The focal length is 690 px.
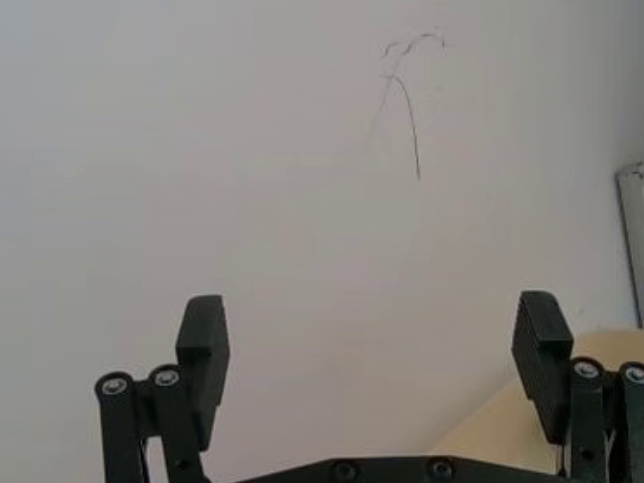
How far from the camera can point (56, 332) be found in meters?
0.446

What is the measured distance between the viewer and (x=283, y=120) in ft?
1.942

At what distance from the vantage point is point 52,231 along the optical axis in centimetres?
44.8

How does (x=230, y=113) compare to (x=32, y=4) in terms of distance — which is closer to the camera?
(x=32, y=4)

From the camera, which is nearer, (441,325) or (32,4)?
(32,4)

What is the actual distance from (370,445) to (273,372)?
5.73 inches

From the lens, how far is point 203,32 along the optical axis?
0.527m

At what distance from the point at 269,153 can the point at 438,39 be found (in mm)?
290

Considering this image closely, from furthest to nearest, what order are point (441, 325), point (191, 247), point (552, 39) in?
1. point (552, 39)
2. point (441, 325)
3. point (191, 247)

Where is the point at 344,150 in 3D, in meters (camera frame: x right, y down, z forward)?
(0.022, -0.086, 0.645)

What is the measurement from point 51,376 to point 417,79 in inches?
18.66

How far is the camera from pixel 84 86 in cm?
45.9

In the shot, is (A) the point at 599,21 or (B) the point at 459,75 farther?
(A) the point at 599,21

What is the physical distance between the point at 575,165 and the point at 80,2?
747 mm

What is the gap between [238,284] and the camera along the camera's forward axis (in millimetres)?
554

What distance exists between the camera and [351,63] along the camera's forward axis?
2.152 ft

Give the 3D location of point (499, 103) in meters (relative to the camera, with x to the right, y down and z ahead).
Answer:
(0.221, -0.172, 0.841)

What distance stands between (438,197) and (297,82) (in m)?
0.226

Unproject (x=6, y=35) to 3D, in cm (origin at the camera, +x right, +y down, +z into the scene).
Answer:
(-19.0, -12.4, 42.3)

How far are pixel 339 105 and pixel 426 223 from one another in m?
0.169

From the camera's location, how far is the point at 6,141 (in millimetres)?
425

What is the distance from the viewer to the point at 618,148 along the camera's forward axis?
109.9 cm

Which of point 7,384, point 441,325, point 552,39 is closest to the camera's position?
point 7,384
